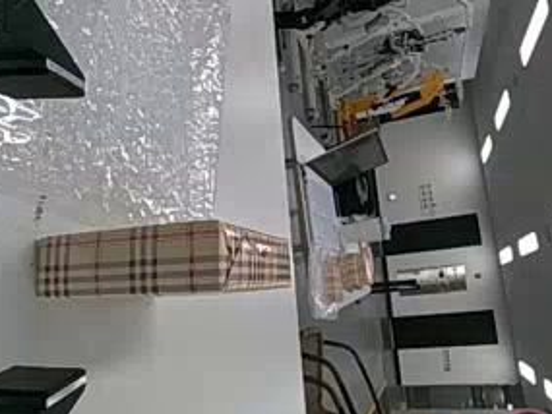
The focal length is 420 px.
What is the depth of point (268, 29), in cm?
68.9
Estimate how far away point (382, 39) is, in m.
4.34
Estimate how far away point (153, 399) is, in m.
0.28
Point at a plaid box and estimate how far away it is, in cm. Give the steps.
Location: (144, 260)
Edge pixels: (158, 224), (162, 294)
Span in the image = sqrt((162 - 158)^2 + (294 - 224)^2) = 70 px
Real span: about 3.1 cm
Distance from the camera = focal length * real span / span in the image = 420 * 3.1 / 70 = 18.6 cm
